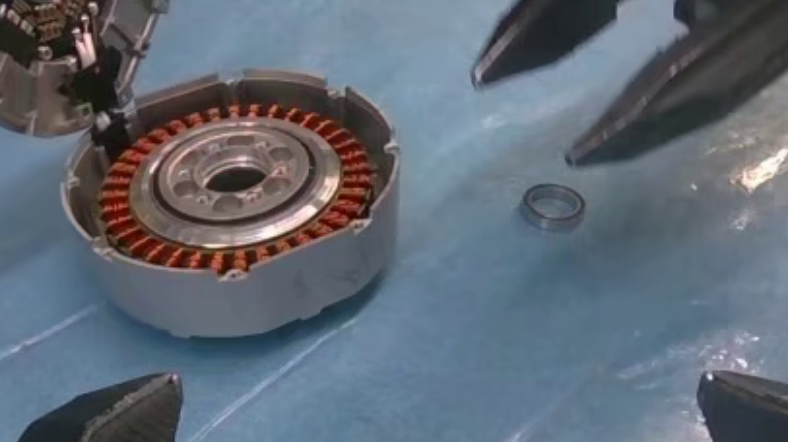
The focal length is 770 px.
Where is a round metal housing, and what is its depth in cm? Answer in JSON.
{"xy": [245, 218], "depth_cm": 20.4}
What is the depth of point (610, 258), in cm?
21.9
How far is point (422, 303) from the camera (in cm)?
21.0
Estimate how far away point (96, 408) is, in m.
0.08
